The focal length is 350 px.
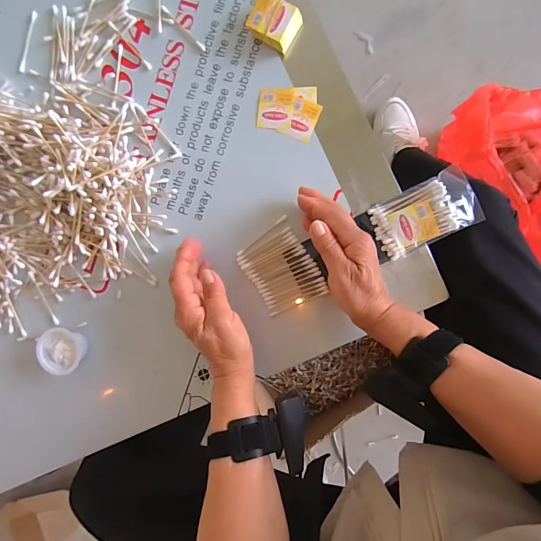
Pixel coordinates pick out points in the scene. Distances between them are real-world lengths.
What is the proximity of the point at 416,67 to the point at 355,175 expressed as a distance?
24.06 inches

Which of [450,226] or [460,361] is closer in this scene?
[460,361]

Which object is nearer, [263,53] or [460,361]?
[460,361]

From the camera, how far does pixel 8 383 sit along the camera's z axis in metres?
0.460

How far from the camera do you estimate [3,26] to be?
1.505 feet

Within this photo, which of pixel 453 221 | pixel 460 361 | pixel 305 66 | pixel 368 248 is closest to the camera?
pixel 460 361

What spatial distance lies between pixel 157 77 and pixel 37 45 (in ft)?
0.519

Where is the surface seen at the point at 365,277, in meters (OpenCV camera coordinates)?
(0.086, 0.007, 0.308)

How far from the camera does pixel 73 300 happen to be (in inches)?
17.44

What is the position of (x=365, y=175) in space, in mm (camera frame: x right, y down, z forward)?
(105, -104, 383)

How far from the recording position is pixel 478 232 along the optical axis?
352 mm

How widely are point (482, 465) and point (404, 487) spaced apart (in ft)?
0.226

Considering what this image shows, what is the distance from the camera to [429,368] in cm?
28.4

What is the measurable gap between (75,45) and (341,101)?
0.324m

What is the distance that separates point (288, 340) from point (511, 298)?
232 mm

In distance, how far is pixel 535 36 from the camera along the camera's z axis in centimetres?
77.7

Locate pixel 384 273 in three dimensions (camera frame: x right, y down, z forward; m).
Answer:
(0.127, 0.003, 0.380)

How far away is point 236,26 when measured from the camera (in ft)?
1.346

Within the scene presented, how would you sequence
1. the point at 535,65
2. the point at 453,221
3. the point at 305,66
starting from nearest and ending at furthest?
the point at 453,221, the point at 305,66, the point at 535,65

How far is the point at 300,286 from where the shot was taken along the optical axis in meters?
0.398

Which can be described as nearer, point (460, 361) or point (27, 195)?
point (460, 361)

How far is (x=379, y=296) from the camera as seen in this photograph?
318 mm

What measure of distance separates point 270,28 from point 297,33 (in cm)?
3.2
